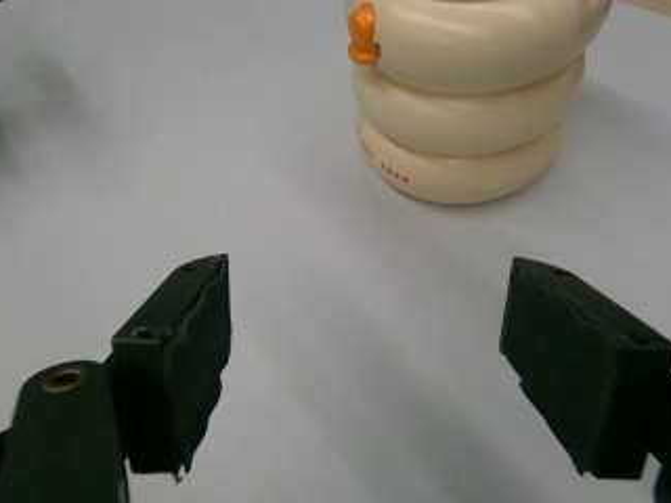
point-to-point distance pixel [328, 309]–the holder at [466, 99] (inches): 4
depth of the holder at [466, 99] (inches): 7
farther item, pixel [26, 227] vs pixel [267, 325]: pixel [26, 227]
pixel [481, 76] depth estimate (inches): 7
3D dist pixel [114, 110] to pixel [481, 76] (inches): 10
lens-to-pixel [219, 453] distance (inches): 7
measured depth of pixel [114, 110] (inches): 13
